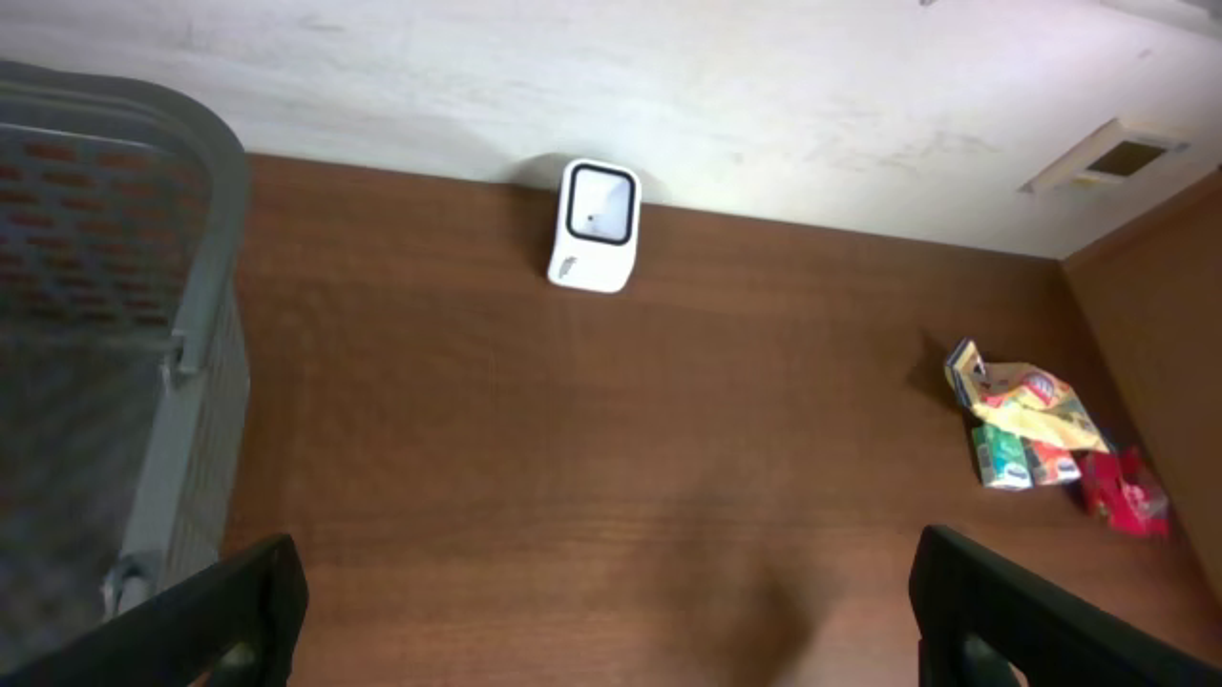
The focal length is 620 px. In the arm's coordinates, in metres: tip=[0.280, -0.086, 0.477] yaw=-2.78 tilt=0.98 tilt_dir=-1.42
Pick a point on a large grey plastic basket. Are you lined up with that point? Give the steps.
Large grey plastic basket: pixel (125, 178)
Going straight down, the gripper lands at: (431, 651)
Error right in the picture ≈ -0.228 m
Error up in the picture ≈ 0.247 m
Picture right, in the arm's axes = (cos(yaw), sin(yaw)) = (cos(-2.78), sin(-2.78)) = (-0.935, -0.354)
Picture up, in the arm's axes = (-sin(yaw), cos(yaw)) = (0.354, -0.935)
Move = error right × picture right + error up × picture up = -0.228 × (-0.935, -0.354) + 0.247 × (0.354, -0.935) = (0.301, -0.150) m
Goal = tip + move = (0.280, -0.086) + (0.301, -0.150) = (0.581, -0.236) m
Length of the move = √(0.301² + (-0.150)²) = 0.336 m
Lined up (within 0.02 m)? 0.336 ≥ 0.02, so no
